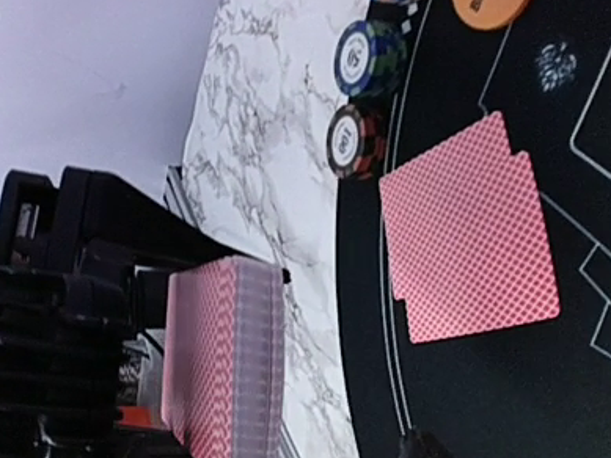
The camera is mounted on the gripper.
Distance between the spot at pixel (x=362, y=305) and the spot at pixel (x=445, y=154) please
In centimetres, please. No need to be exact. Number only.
10
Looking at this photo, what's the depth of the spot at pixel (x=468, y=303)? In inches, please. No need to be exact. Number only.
9
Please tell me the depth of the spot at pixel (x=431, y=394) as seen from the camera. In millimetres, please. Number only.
237
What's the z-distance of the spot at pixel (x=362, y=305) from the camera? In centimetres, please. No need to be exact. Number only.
29
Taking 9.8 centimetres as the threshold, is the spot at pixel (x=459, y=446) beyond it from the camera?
yes
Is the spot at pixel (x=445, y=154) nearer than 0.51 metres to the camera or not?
yes
